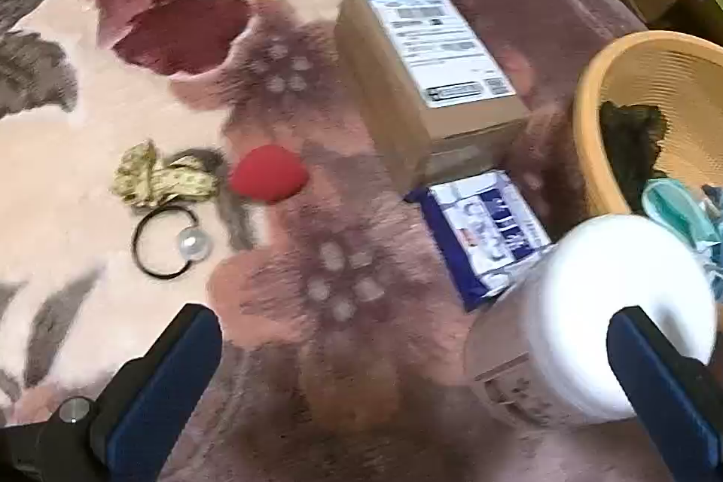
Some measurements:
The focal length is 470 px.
Operator: Which of the red soft sponge located at [269, 172] or the pearl located at [166, 248] would a wiper moving downward from the image's top border reach sooner?
Robot: the red soft sponge
Operator: Scanning the photo from top to bottom, which of the gold scrunchie located at [159, 180] or the white roll located at [586, 291] would you reach first?
Robot: the gold scrunchie
Operator: Starting at the pearl located at [166, 248] in the picture, which horizontal direction leads toward the blue-white wipes pack located at [484, 230], left or right?
Robot: right
